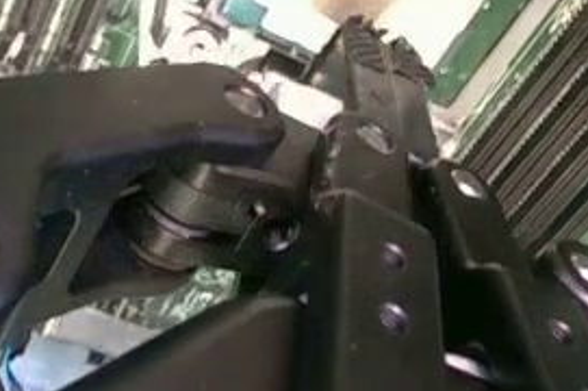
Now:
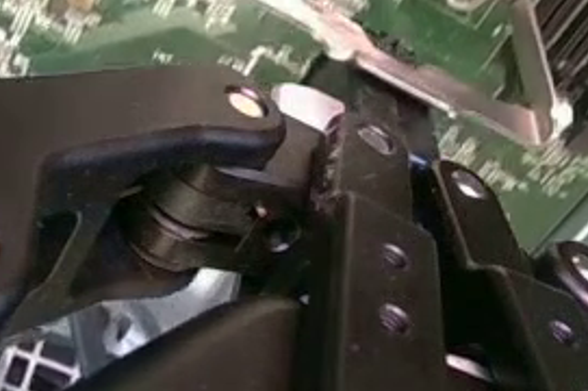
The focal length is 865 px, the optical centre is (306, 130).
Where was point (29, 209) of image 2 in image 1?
on the gripper
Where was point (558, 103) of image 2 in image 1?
hidden
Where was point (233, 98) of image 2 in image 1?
on the gripper
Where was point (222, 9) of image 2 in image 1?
hidden
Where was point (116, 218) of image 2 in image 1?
on the gripper
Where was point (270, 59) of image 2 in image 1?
hidden
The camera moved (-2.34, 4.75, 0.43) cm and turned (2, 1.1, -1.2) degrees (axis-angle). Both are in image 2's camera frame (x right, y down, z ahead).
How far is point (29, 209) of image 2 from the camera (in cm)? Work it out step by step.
Same point in image 1: it moves with the camera, so can't triangulate
Depth by eye: about 7.7 cm
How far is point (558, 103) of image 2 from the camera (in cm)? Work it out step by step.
Same point in image 1: hidden, so can't triangulate
Depth by eye: about 19.8 cm
